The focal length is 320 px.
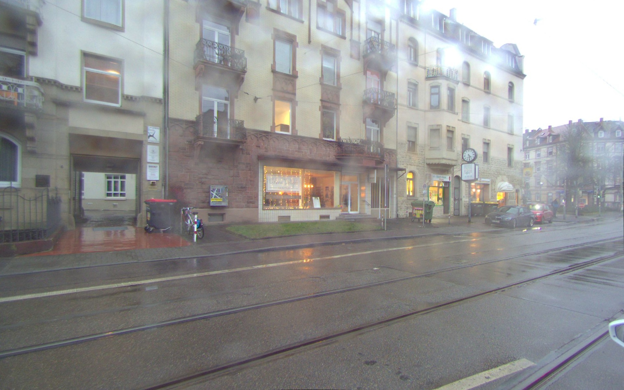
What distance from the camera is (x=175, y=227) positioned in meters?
12.8

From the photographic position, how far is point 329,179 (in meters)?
26.5

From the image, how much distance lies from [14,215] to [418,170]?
24687mm

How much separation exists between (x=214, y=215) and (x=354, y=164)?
998cm

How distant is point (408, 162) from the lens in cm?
2562

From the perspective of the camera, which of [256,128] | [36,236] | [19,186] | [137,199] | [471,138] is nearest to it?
[36,236]

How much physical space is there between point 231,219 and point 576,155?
5382 centimetres

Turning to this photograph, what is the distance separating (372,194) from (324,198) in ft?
12.5

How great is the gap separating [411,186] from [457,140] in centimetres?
735

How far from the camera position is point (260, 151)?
18.3 meters

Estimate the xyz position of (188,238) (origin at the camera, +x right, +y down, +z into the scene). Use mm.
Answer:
(-4330, 1359, 11015)

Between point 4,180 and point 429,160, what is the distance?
25.8 metres

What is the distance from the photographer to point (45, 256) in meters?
7.89

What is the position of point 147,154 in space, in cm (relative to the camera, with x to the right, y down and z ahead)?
(-774, -188, 1481)

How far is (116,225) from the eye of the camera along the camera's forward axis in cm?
1407

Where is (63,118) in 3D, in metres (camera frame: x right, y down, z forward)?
(-10.23, -3.09, 13.03)

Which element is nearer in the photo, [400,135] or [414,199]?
[414,199]

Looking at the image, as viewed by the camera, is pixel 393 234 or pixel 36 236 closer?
pixel 36 236

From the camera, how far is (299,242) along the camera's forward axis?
1124cm

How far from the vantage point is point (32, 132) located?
12116mm

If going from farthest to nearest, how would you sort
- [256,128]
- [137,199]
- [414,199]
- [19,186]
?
[414,199]
[256,128]
[137,199]
[19,186]

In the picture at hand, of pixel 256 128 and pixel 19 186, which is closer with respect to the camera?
pixel 19 186

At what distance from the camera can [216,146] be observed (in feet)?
55.5
